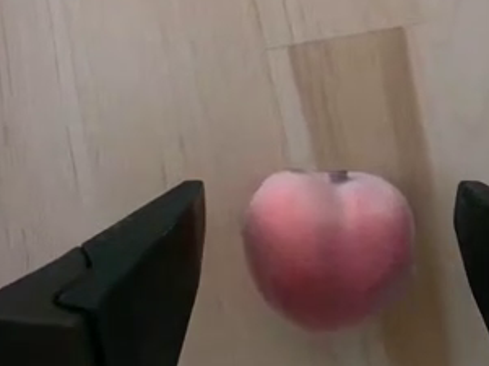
the pink-red toy peach width estimate - 3.2 cm.
the pink-red toy peach distance from lens - 9.8 cm.
